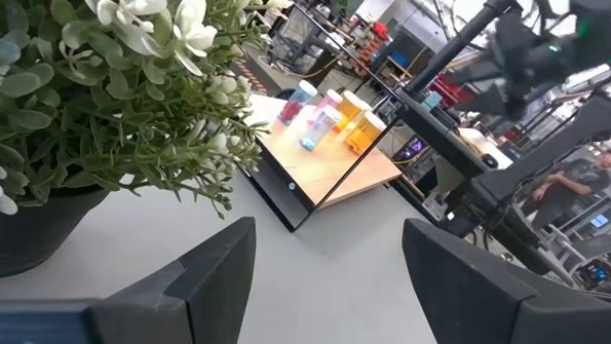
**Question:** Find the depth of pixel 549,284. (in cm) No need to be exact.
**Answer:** Pixel 549,284 sits 6 cm from the camera.

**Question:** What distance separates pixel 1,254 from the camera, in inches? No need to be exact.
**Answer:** Relative to the camera, pixel 1,254 sits at a depth of 7 in.

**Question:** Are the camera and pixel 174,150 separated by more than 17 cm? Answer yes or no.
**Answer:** no

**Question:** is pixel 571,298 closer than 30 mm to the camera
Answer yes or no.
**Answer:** no

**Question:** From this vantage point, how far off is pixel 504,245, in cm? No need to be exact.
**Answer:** The range from the camera to pixel 504,245 is 69 cm.

